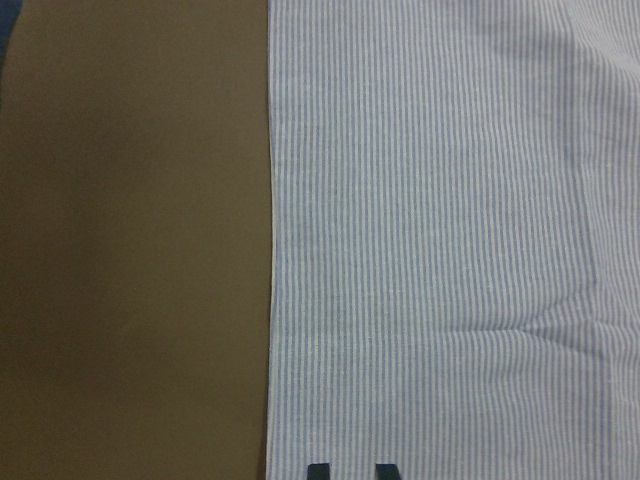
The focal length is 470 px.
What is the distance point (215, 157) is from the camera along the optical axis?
0.19 meters

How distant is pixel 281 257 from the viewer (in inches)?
7.27

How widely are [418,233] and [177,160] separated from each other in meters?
0.10

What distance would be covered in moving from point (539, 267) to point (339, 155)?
9.4 centimetres

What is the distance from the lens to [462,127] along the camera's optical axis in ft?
0.65

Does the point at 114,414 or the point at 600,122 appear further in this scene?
the point at 600,122

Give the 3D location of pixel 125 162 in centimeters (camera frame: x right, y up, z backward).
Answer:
(-7.8, 3.2, -18.7)

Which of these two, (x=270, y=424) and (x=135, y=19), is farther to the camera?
(x=135, y=19)

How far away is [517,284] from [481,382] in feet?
0.14

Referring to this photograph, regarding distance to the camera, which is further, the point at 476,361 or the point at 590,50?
the point at 590,50

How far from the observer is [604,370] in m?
0.18

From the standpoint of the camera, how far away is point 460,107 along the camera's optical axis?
201 mm

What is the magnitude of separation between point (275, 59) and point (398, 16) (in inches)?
2.29

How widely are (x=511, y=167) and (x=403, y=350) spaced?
9.0 cm

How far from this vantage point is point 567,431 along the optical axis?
18.3cm

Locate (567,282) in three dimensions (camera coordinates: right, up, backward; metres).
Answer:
(0.101, -0.016, -0.190)

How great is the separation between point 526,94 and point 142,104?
16.4 cm

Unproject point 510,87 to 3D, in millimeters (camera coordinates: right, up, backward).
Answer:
(83, 68, -204)

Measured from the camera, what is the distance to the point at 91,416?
170mm

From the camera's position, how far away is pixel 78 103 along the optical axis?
0.621 feet

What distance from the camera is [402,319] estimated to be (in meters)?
0.18
